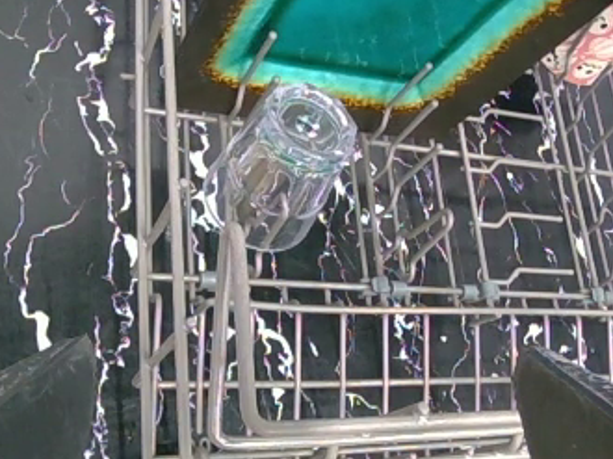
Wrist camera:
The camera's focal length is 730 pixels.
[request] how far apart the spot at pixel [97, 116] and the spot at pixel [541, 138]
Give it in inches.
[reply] 14.7
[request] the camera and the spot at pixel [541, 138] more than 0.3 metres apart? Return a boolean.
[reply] True
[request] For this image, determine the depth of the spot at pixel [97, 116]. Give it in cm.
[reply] 48.6
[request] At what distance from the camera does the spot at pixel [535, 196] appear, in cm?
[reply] 60.3
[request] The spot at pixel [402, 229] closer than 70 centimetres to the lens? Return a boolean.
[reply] True
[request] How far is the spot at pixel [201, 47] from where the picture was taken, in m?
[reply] 0.412
